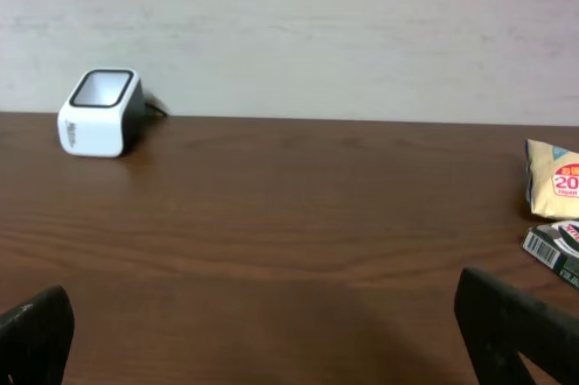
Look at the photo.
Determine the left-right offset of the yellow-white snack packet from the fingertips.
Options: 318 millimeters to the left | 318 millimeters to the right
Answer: 318 millimeters to the right
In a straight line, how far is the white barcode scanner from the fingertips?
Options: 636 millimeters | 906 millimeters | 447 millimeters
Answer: 447 millimeters
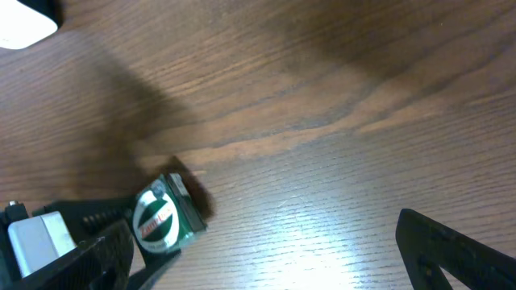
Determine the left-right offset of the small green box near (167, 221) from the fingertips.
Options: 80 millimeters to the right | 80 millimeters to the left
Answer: 80 millimeters to the left
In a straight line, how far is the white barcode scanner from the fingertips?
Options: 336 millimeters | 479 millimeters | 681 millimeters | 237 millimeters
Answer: 336 millimeters
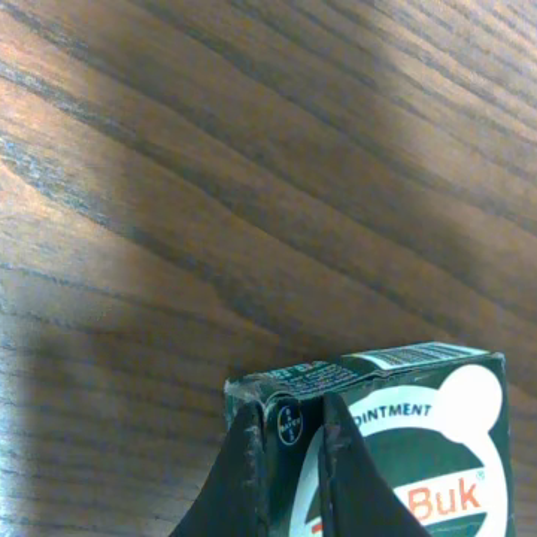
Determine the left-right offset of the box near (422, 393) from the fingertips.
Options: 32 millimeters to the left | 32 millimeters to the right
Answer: 32 millimeters to the right
